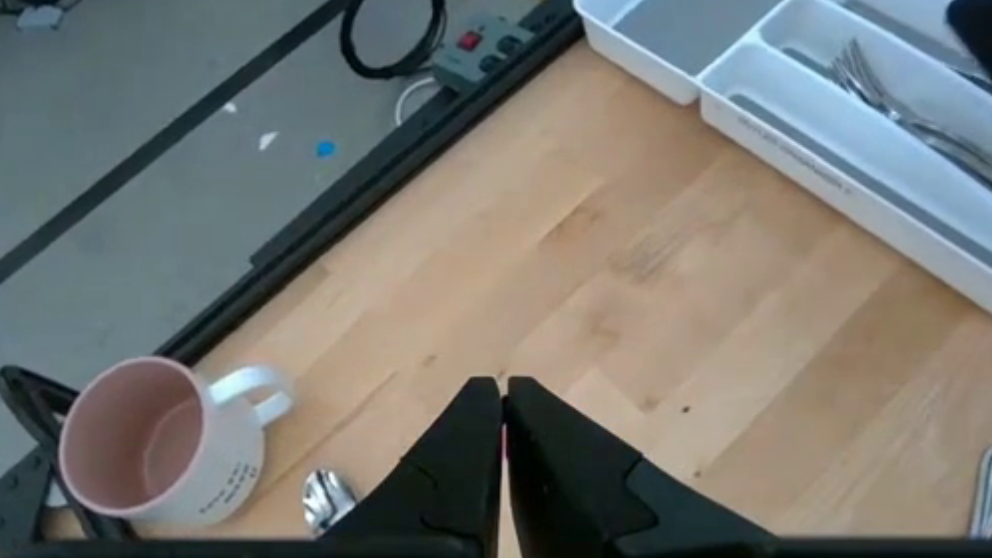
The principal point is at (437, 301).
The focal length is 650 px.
> What is the camera-relative position of the mug, in cm, with the axes x right, y down, z forward?
[-19.5, 11.0, 45.3]
